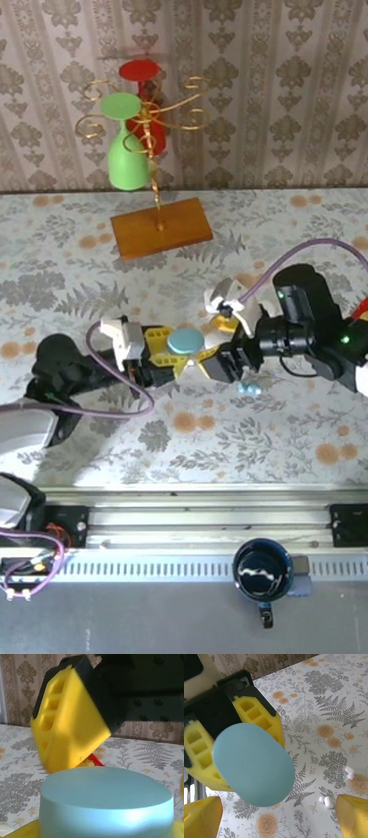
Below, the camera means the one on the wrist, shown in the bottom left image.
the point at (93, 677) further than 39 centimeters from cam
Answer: no
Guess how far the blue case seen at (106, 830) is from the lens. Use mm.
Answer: 59 millimeters from the camera.
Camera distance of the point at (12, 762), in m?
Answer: It's about 0.588 meters away.
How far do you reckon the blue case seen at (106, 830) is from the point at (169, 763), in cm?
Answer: Estimated: 54.9 centimeters.
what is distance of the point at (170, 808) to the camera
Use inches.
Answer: The depth is 2.7 inches.
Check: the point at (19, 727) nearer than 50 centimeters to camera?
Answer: no
